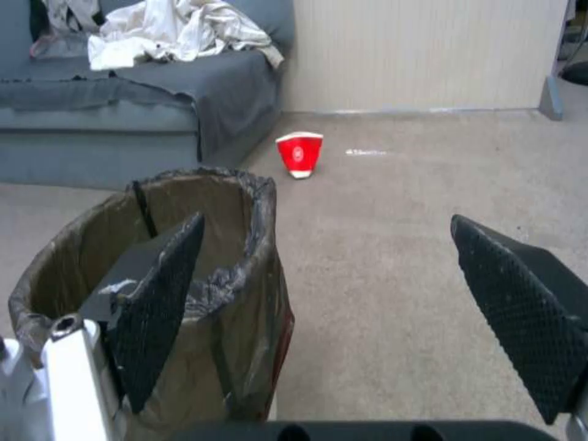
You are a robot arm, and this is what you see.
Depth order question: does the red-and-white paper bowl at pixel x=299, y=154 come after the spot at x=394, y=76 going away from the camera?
Nope.
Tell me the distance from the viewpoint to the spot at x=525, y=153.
Approximately 967 millimeters.
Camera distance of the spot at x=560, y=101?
Approximately 1157 millimeters.
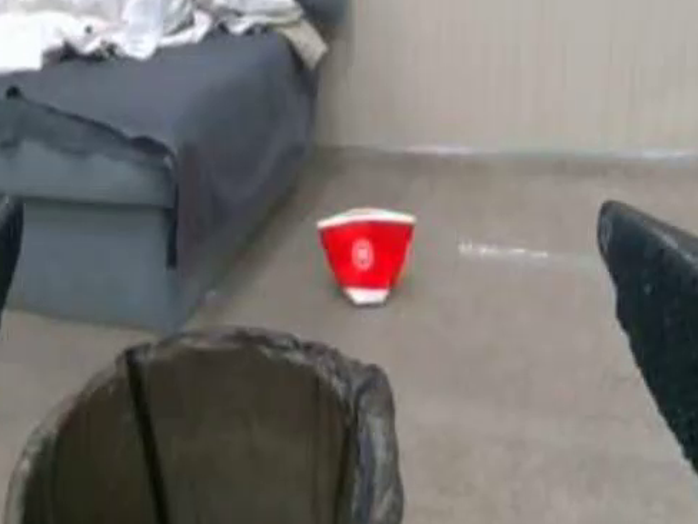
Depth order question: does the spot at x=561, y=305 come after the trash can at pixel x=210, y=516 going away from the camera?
Yep.
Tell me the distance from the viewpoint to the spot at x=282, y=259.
Approximately 1256 millimeters.
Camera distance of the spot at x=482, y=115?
Approximately 1616 millimeters.
